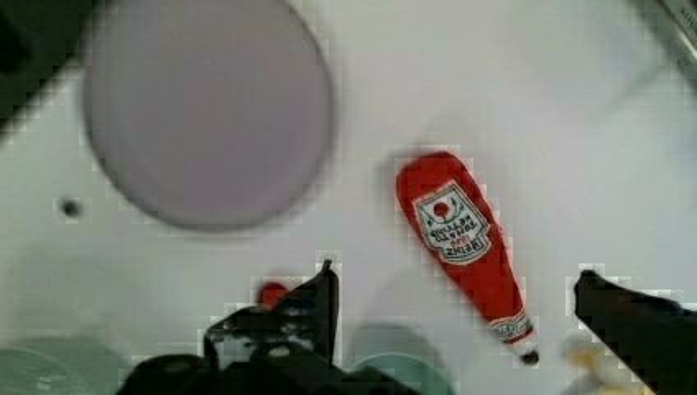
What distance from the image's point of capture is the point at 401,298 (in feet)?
1.56

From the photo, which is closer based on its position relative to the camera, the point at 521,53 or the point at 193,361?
the point at 193,361

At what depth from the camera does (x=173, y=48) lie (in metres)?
0.42

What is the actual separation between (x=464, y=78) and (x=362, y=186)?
0.450 feet

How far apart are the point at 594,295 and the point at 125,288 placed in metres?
0.42

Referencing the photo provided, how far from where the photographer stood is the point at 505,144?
476 mm

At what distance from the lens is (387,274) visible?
47.4 centimetres

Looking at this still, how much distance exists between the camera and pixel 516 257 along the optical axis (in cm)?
48.0

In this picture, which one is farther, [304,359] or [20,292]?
[20,292]

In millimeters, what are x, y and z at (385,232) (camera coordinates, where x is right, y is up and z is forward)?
(27, -37, 471)

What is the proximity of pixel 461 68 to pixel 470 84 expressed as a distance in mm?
18

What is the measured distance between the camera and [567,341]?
0.48m

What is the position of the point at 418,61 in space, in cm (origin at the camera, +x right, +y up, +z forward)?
(5.6, 11.9, 46.1)

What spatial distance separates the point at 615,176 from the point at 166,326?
1.451 feet

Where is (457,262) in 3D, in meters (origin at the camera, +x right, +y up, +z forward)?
(0.087, -0.060, 0.434)

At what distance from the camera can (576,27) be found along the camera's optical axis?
46.4 cm

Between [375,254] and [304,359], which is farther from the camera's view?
[375,254]

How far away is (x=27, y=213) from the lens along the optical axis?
45.0 centimetres

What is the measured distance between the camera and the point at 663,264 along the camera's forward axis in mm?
482

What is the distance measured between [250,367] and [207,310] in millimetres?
393

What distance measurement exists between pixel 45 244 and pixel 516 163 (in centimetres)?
43.6
